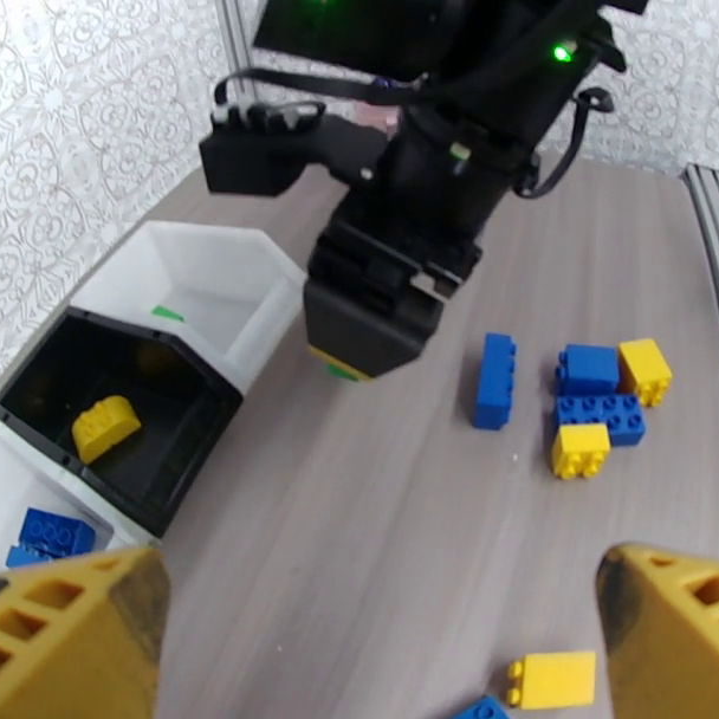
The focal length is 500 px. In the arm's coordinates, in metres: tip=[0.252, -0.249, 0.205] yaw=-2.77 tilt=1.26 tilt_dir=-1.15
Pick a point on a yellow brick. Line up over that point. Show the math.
Yellow brick: at (544, 680)
Where the gripper would land: (417, 675)
Offset right in the picture ≈ 0.066 m
Offset up in the picture ≈ -0.015 m
Picture right, in the arm's axes = (cos(yaw), sin(yaw)) = (cos(-2.77), sin(-2.77)) = (-0.932, -0.363)
Picture up, in the arm's axes = (-sin(yaw), cos(yaw)) = (0.363, -0.932)
Move = offset right × picture right + offset up × picture up = 0.066 × (-0.932, -0.363) + (-0.015) × (0.363, -0.932) = (-0.067, -0.010) m
New position = tip + move = (0.252, -0.249) + (-0.067, -0.010) = (0.185, -0.259) m
Distance to move = √((-0.067)² + (-0.010)²) = 0.068 m
Lined up before moving (within 0.02 m)? 0.068 ≥ 0.02, so no
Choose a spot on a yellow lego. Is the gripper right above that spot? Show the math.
Yellow lego: at (646, 373)
Where the gripper would land: (417, 675)
Offset right in the picture ≈ 0.175 m
Offset up in the picture ≈ 0.174 m
Picture right, in the arm's axes = (cos(yaw), sin(yaw)) = (cos(-2.77), sin(-2.77)) = (-0.932, -0.363)
Picture up, in the arm's axes = (-sin(yaw), cos(yaw)) = (0.363, -0.932)
Move = offset right × picture right + offset up × picture up = 0.175 × (-0.932, -0.363) + 0.174 × (0.363, -0.932) = (-0.100, -0.226) m
New position = tip + move = (0.252, -0.249) + (-0.100, -0.226) = (0.152, -0.475) m
Distance to move = √((-0.100)² + (-0.226)²) = 0.247 m
Lined up (within 0.02 m)? 0.247 ≥ 0.02, so no
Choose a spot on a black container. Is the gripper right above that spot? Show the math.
Black container: at (94, 357)
Where the gripper would land: (417, 675)
Offset right in the picture ≈ -0.272 m
Offset up in the picture ≈ 0.238 m
Picture right, in the arm's axes = (cos(yaw), sin(yaw)) = (cos(-2.77), sin(-2.77)) = (-0.932, -0.363)
Picture up, in the arm's axes = (-sin(yaw), cos(yaw)) = (0.363, -0.932)
Move = offset right × picture right + offset up × picture up = -0.272 × (-0.932, -0.363) + 0.238 × (0.363, -0.932) = (0.340, -0.123) m
New position = tip + move = (0.252, -0.249) + (0.340, -0.123) = (0.592, -0.372) m
Distance to move = √(0.340² + (-0.123)²) = 0.362 m
Lined up (within 0.02 m)? 0.362 ≥ 0.02, so no
